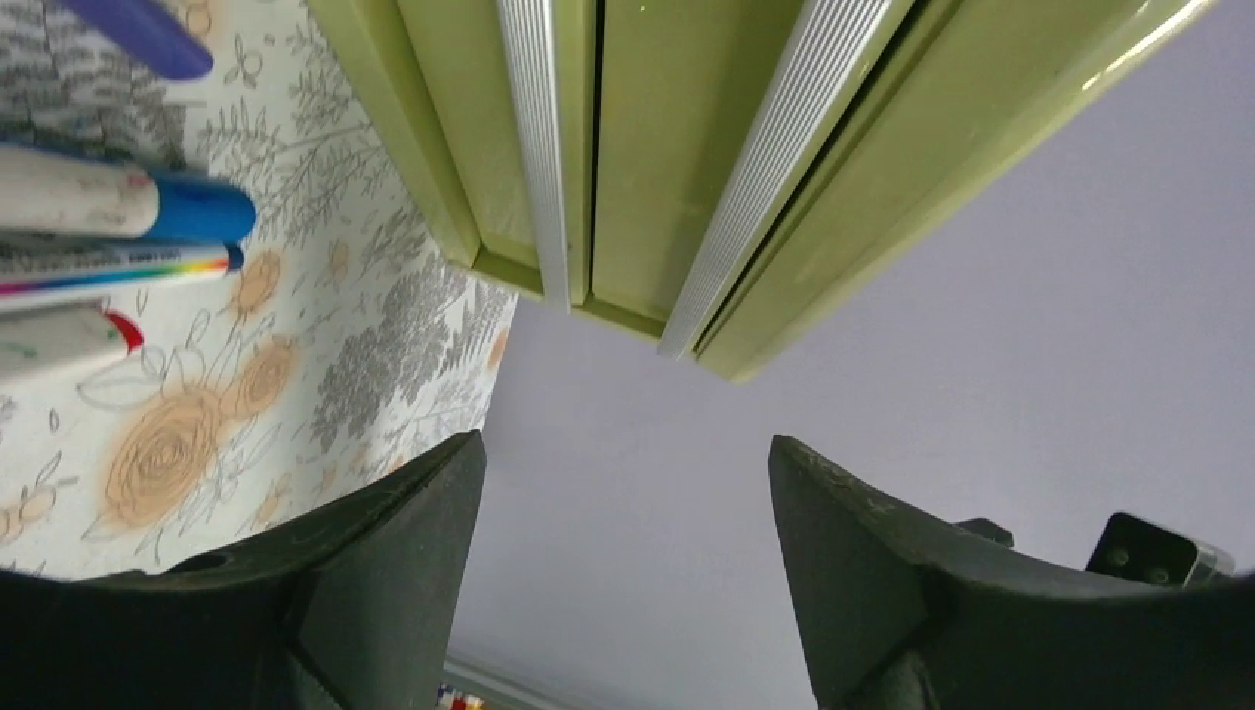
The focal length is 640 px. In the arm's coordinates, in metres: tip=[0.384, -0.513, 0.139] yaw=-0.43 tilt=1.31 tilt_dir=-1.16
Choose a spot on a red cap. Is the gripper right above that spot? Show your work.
Red cap: at (123, 324)
Going straight down, the gripper lands at: (178, 283)
Offset right in the picture ≈ -0.012 m
Offset up in the picture ≈ 0.009 m, ignoring height (the point only appears below the landing spot because of the viewpoint)
Picture right, in the arm's axes = (cos(yaw), sin(yaw)) = (cos(-0.43), sin(-0.43)) = (0.909, -0.417)
Picture up, in the arm's axes = (-sin(yaw), cos(yaw)) = (0.417, 0.909)
Move = offset right * picture right + offset up * picture up = -0.012 * (0.909, -0.417) + 0.009 * (0.417, 0.909) = (-0.007, 0.013) m
Goal = tip + move = (0.384, -0.513) + (-0.007, 0.013) = (0.377, -0.500) m
Length of the move = sqrt((-0.007)^2 + 0.013^2) = 0.015 m
Lined up (within 0.02 m)? 0.015 < 0.02, so yes
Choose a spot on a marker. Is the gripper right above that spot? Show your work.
Marker: at (67, 195)
Going straight down, the gripper lands at: (178, 283)
Offset right in the picture ≈ 0.013 m, ignoring height (the point only appears left of the landing spot because of the viewpoint)
Offset up in the picture ≈ 0.038 m
Picture right, in the arm's axes = (cos(yaw), sin(yaw)) = (cos(-0.43), sin(-0.43)) = (0.909, -0.417)
Picture up, in the arm's axes = (-sin(yaw), cos(yaw)) = (0.417, 0.909)
Move = offset right * picture right + offset up * picture up = 0.013 * (0.909, -0.417) + 0.038 * (0.417, 0.909) = (0.028, 0.029) m
Goal = tip + move = (0.384, -0.513) + (0.028, 0.029) = (0.412, -0.484) m
Length of the move = sqrt(0.028^2 + 0.029^2) = 0.040 m
Lined up (within 0.02 m)? 0.040 >= 0.02, so no
